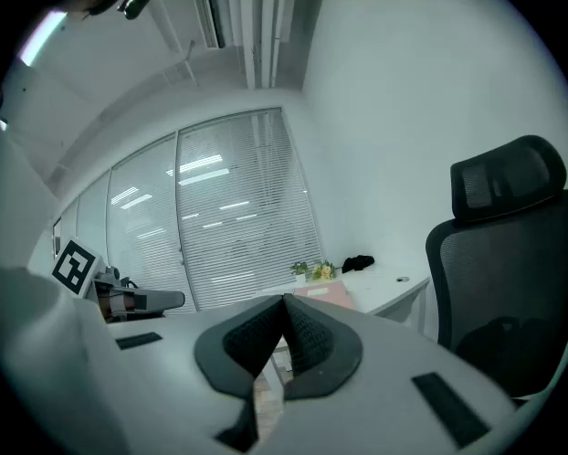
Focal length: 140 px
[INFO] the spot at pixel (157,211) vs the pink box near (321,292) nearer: pink box near (321,292)
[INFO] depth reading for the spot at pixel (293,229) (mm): 1052
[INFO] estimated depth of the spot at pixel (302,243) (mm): 1048
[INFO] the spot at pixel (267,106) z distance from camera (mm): 1108
